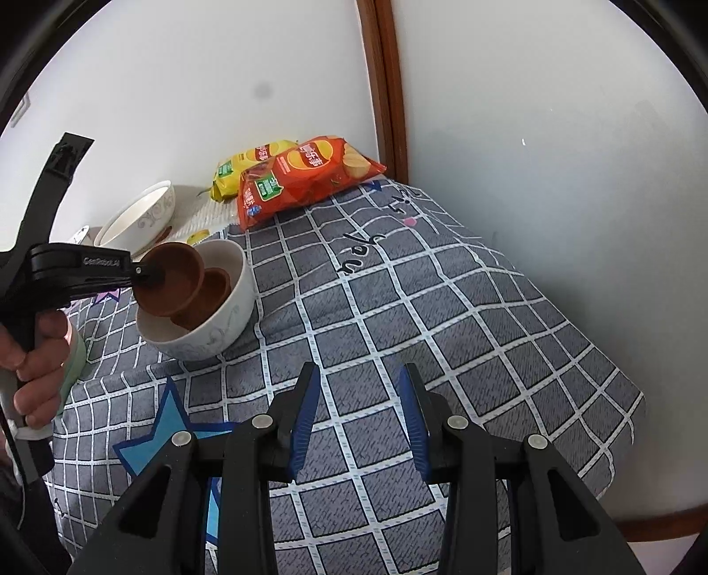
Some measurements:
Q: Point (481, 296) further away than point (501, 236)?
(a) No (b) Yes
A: a
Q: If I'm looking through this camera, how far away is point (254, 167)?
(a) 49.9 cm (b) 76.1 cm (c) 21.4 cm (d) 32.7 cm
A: d
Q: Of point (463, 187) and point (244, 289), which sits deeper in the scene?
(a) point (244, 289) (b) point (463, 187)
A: b
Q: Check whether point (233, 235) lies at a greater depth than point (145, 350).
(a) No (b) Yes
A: b
